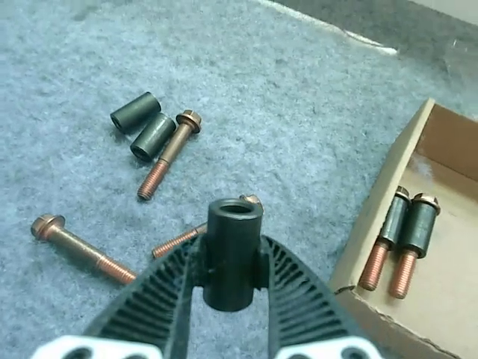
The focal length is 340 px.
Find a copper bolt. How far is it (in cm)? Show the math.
Pixel: (47, 227)
Endpoints: (35, 220), (127, 268)
Apparent size = √((127 − 35)² + (268 − 220)²) = 104 px
True size ≈ 6.1 cm
Distance from the camera = focal length × true size ÷ apparent size = 340 × 6.1 ÷ 104 = 19.9 cm
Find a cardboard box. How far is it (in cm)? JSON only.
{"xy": [432, 158], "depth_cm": 26.9}
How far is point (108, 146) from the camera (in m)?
0.248
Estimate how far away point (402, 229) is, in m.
0.224
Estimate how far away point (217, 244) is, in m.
0.112
